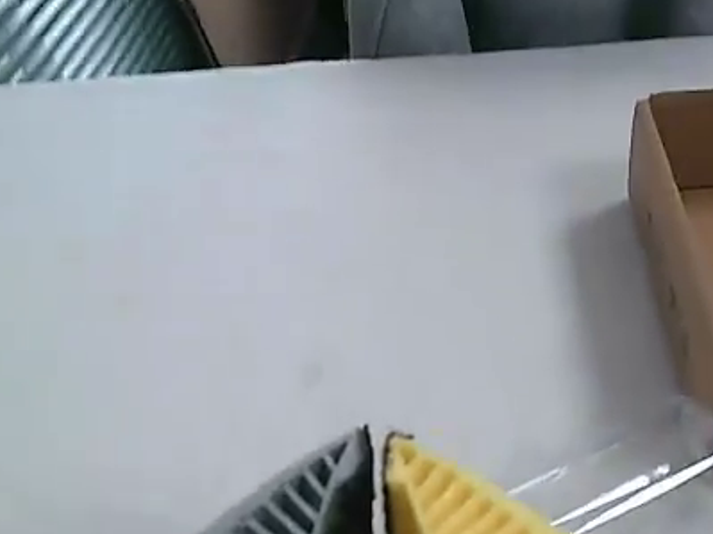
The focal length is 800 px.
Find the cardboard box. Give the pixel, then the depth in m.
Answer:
(662, 259), 0.316 m

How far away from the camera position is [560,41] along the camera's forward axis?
534 millimetres

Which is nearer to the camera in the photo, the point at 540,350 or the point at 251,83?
the point at 540,350

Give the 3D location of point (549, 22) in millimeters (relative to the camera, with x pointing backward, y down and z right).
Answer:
(-525, -160, 126)

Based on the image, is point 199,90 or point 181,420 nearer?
point 181,420

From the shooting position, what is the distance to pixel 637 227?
0.354 m

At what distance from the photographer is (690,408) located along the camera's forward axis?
285 mm

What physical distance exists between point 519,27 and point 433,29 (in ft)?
0.187

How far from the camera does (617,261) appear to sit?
1.123ft

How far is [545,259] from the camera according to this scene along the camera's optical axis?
352 mm

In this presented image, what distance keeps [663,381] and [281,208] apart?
0.208 m

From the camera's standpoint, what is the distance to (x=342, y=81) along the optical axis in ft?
1.610

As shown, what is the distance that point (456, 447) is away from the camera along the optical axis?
0.960 ft

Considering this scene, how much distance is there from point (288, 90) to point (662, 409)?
0.303 metres

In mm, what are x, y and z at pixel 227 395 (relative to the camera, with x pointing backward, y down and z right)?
(-333, 52, -52)

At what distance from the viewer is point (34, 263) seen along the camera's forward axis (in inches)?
16.64

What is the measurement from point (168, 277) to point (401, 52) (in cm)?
25.1
